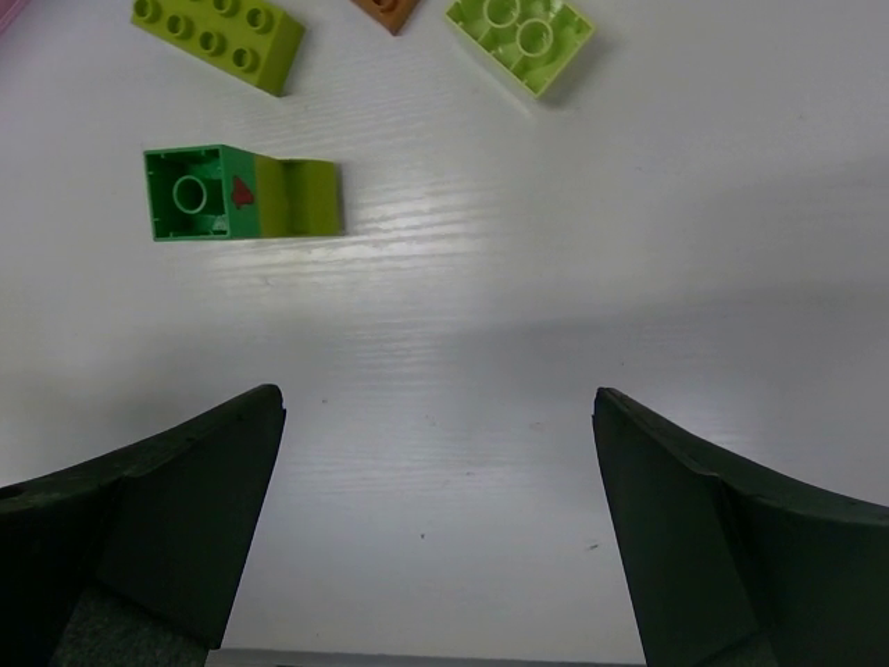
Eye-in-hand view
Give the lateral move that would center the gripper on the yellow-green brick at pixel (247, 38). (Unit: mm) Roughly is fine. Just the number. Positive means left.
80
I need the approach-axis distance from the fingertips to the yellow-green brick at pixel (247, 38). (Unit: mm) Roughly is fine. Just the number.
148
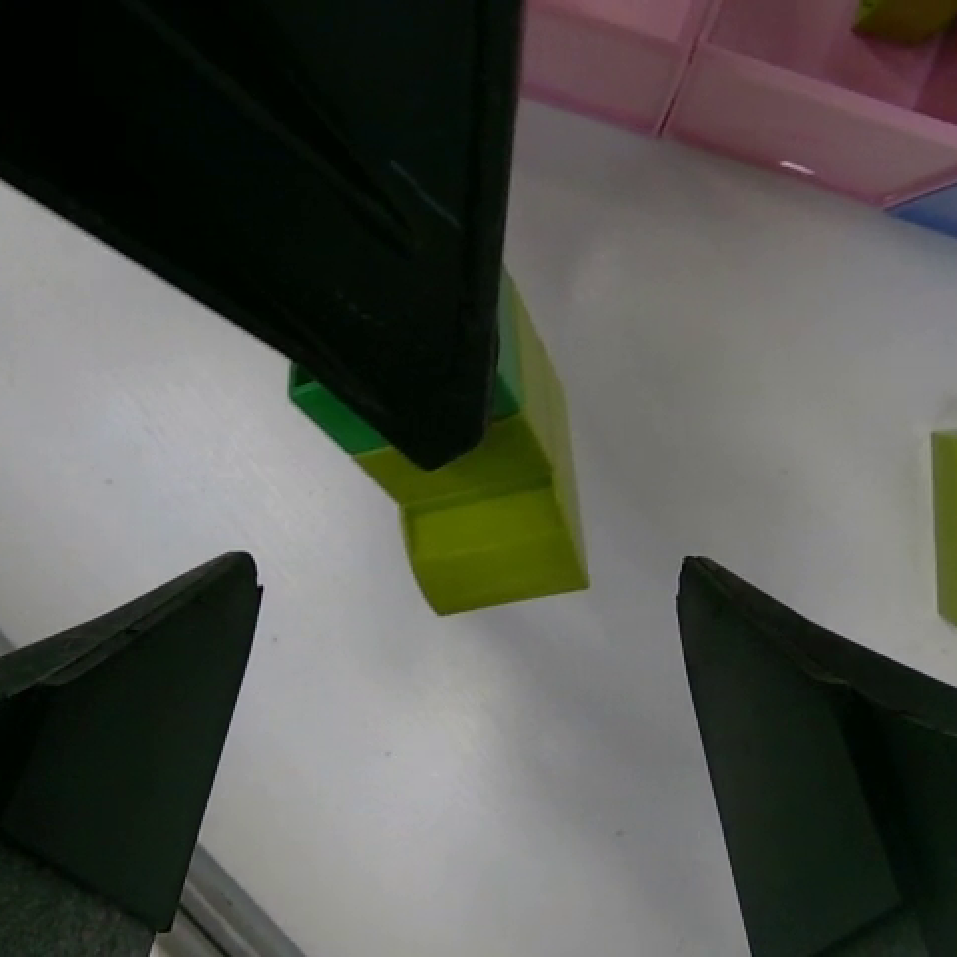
Give the lateral move that would center the gripper on the smaller pink bin at pixel (878, 120). (Unit: mm) Roughly is fine. Just the number. Positive means left.
-91
I need the approach-axis distance from the fingertips to the smaller pink bin at pixel (878, 120). (Unit: mm) Roughly is fine. Just the number.
90
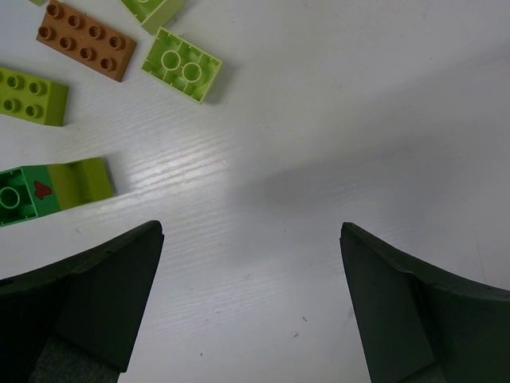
Give the lateral move that would center the gripper on the orange lego at pixel (68, 31). (Unit: mm) Roughly is fine. Just the number. Count left as positive.
133
I need the approach-axis distance from the fingertips to the orange lego at pixel (68, 31). (Unit: mm) Roughly is fine. Just the number.
144
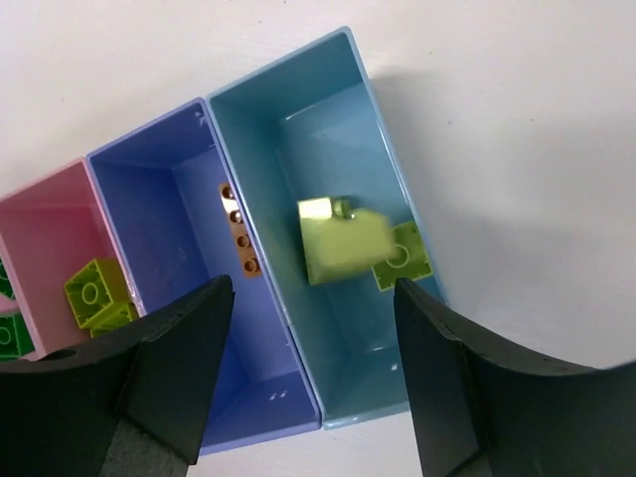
Give the lateral move that would center the gripper on the medium blue bin at pixel (157, 178). (Unit: mm) Roughly is fine. Just the number. Count left as positive.
103
I need the approach-axis distance from the fingertips to the smaller pink bin at pixel (54, 231). (Unit: mm) Roughly is fine. Just the number.
81
